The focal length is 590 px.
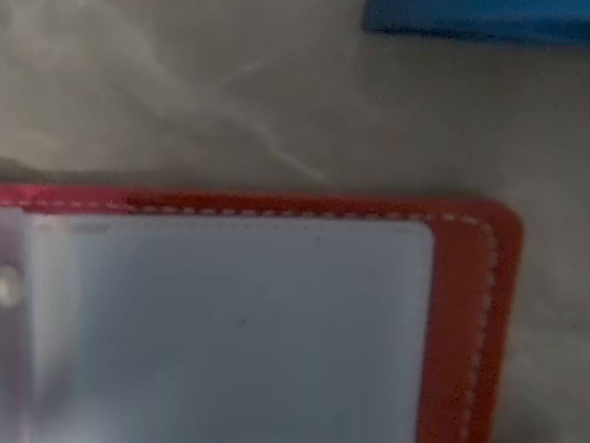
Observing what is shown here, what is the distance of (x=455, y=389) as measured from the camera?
4.03 inches

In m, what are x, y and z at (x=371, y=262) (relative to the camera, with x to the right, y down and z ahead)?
(0.010, 0.006, 0.091)

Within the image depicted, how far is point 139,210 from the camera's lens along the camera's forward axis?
9.3 cm

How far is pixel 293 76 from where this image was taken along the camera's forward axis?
0.313 ft

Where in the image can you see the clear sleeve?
[232,402]

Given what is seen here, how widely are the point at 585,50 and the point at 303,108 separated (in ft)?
0.126

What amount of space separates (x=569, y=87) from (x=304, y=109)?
0.120ft

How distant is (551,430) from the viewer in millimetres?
112

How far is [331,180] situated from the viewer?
0.099 m

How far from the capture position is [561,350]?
0.110m

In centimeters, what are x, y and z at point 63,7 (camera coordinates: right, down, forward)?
(-3.5, -3.1, 8.8)

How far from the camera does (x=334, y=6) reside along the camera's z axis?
95mm

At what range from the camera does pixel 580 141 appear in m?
0.103

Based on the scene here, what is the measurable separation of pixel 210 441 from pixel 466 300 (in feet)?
0.144

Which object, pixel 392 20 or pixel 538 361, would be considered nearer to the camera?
pixel 392 20
